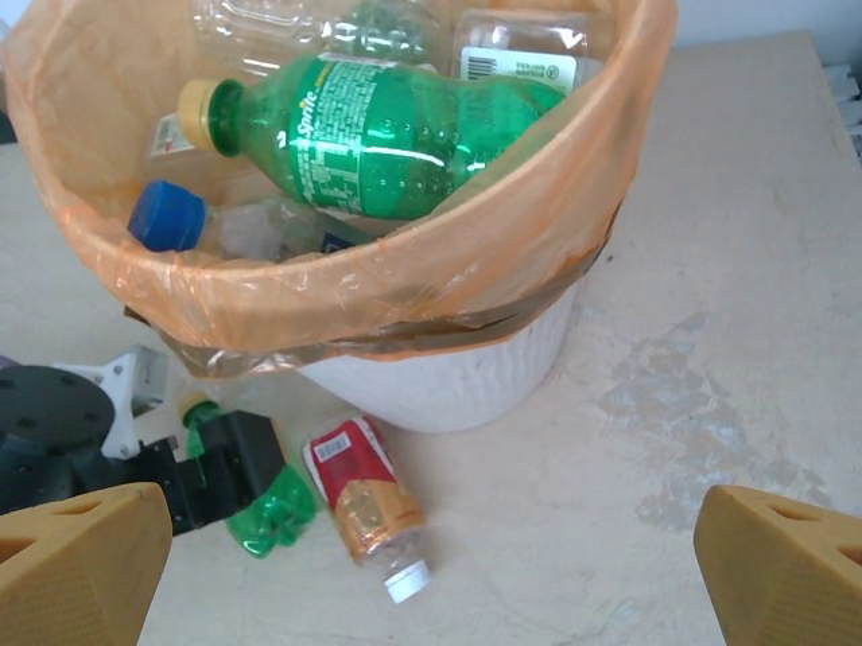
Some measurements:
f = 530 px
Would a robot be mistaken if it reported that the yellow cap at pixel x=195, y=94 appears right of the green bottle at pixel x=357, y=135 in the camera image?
yes
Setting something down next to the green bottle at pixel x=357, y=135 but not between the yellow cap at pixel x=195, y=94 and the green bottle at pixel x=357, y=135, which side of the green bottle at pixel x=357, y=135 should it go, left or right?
right
